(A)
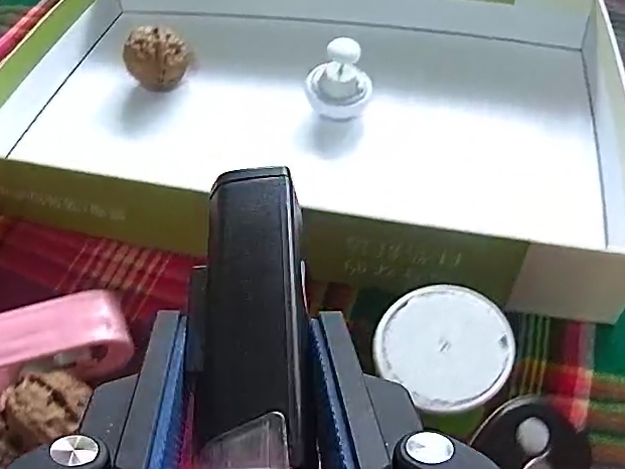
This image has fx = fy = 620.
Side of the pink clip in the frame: left.
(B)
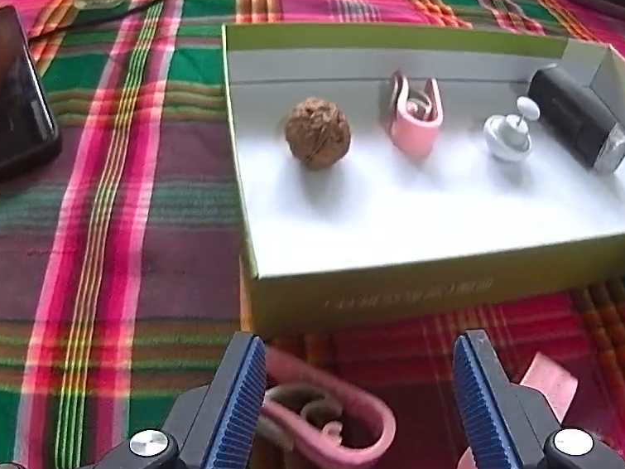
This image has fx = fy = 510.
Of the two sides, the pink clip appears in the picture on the right.
